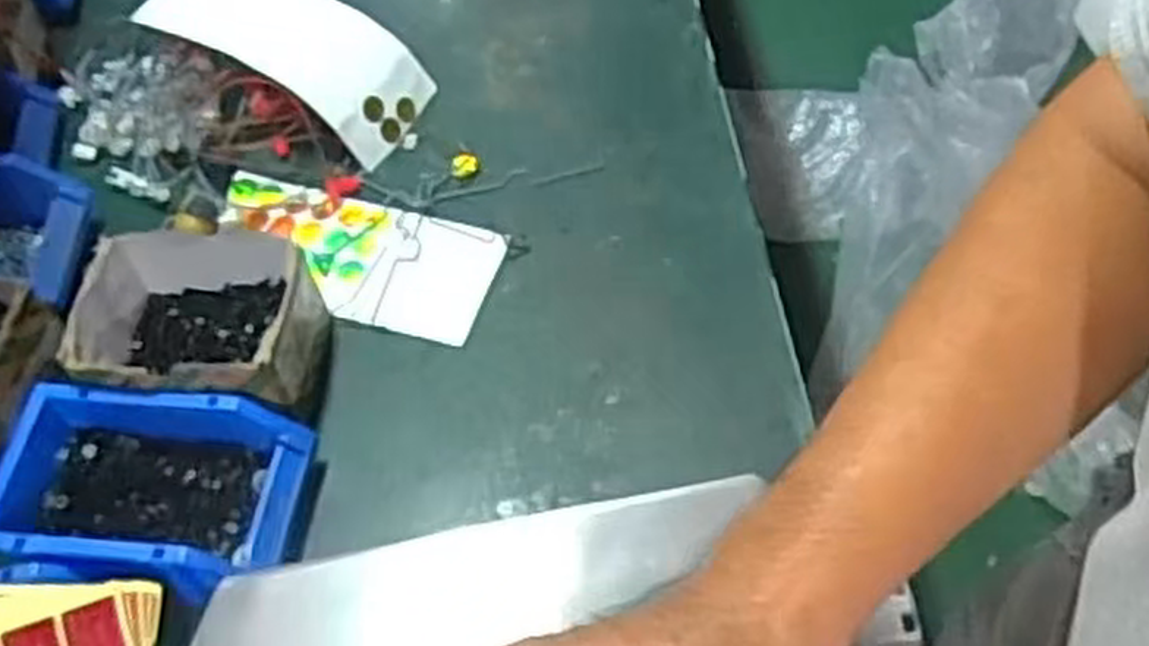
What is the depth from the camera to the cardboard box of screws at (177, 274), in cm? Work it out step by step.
Edge pixels: (75, 295), (331, 335)
Actual size parallel to the image plane ≈ 18.3 cm
Apparent size = √((331 − 75)² + (335 − 295)²) = 259 px
Focal length ≈ 1160 px
Depth = focal length × actual size / apparent size = 1160 × 18.3 / 259 = 82.0 cm
